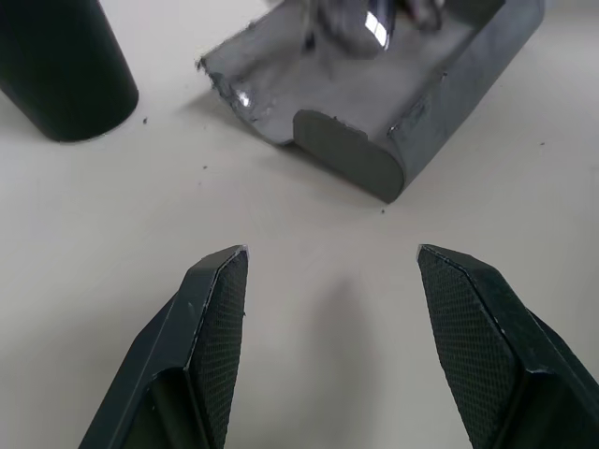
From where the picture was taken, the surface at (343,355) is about 11.7 cm away.
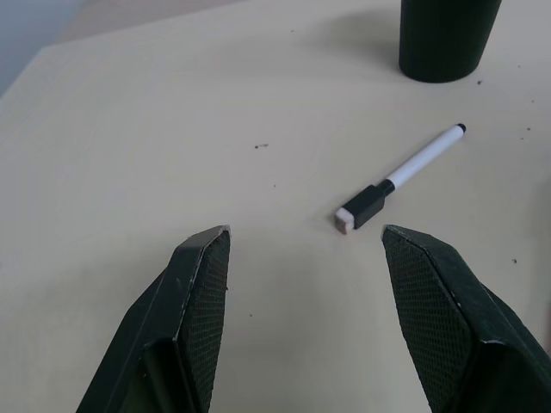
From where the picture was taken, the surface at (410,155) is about 20.6 cm away.
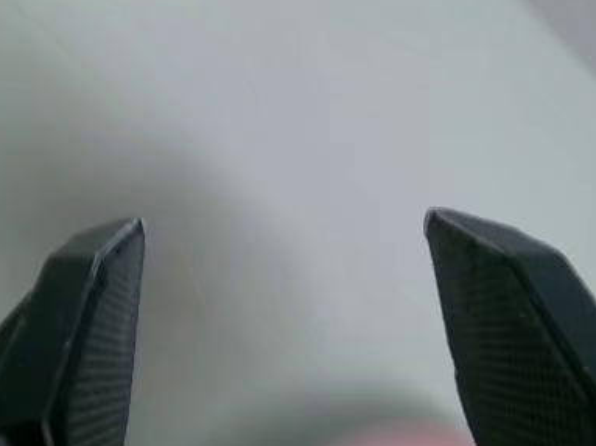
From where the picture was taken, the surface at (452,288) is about 9.7 cm away.
